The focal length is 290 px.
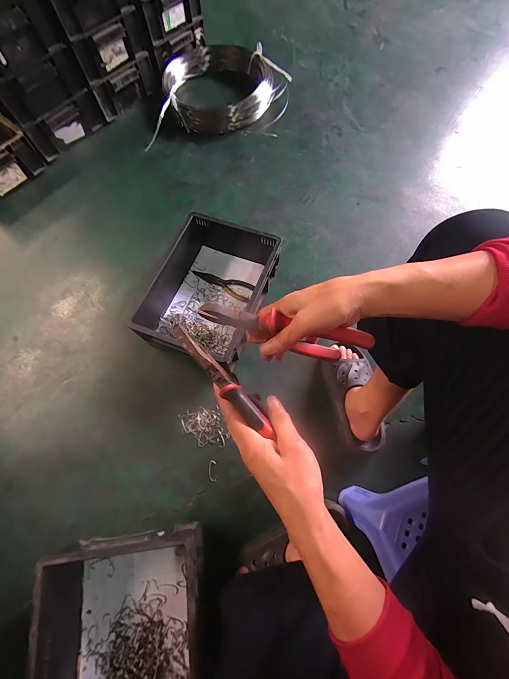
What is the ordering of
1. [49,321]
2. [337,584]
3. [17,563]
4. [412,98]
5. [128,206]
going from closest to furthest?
[337,584], [17,563], [49,321], [128,206], [412,98]

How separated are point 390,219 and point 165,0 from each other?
1.010 m

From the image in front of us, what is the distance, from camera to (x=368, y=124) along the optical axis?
39.03 inches

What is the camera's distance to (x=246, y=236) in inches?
28.41

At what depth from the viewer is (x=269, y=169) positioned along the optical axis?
0.941 m

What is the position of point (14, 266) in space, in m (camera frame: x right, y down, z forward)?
(-0.689, -0.208, 0.831)

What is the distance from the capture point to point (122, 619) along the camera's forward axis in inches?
20.84

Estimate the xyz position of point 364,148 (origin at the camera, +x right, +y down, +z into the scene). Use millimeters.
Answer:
(364, -630, 956)

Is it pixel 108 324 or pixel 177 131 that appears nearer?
pixel 108 324

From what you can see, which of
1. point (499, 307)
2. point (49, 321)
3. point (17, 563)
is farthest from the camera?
point (49, 321)

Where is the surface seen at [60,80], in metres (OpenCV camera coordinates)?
(-0.574, -0.766, 0.856)

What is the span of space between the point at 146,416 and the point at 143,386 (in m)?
0.072

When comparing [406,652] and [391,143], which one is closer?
[406,652]

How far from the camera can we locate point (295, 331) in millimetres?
275

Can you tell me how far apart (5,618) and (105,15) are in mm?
1504

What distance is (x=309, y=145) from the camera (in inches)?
37.93

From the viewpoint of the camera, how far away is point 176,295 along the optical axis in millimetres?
770

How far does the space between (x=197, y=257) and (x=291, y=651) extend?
0.780 m

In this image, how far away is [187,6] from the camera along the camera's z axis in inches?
38.92

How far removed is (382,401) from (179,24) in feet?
4.572

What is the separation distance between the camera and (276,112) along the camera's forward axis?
1.014 metres

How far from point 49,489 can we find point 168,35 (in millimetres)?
1435

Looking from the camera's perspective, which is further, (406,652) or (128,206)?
(128,206)
